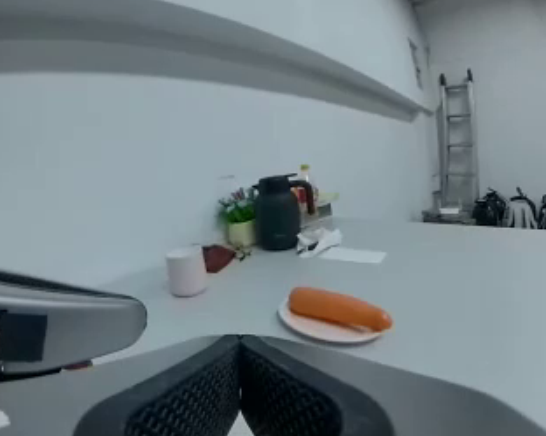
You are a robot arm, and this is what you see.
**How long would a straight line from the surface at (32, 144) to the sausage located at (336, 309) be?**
Close to 70.8 centimetres.

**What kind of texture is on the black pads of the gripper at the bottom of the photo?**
The black pads have a fine, bumpy, grid-like texture.

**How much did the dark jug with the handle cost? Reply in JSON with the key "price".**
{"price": "can't tell from the photo"}

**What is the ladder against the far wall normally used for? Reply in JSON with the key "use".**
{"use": "climbing up to reach high places"}

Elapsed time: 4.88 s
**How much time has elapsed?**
The elapsed time is 4.88 s.

